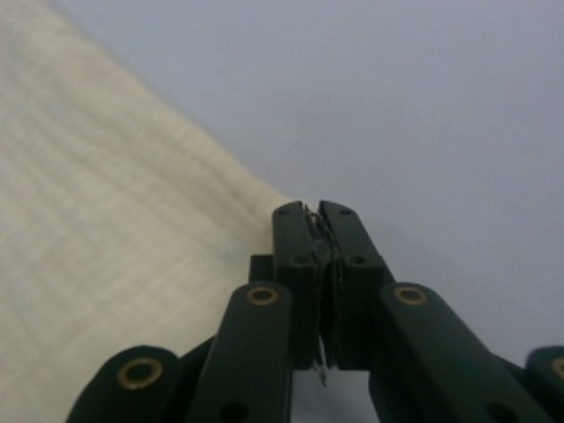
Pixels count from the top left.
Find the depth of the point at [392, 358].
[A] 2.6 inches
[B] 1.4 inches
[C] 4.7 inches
A
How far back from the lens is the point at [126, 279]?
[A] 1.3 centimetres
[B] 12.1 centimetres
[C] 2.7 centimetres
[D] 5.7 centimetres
B
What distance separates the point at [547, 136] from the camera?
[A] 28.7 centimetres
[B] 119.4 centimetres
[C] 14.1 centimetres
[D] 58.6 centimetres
C
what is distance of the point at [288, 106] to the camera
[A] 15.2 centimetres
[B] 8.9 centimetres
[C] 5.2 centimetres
A
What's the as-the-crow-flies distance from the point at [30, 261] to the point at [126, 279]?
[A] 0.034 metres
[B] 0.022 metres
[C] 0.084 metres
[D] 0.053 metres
A
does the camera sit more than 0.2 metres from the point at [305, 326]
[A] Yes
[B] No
B
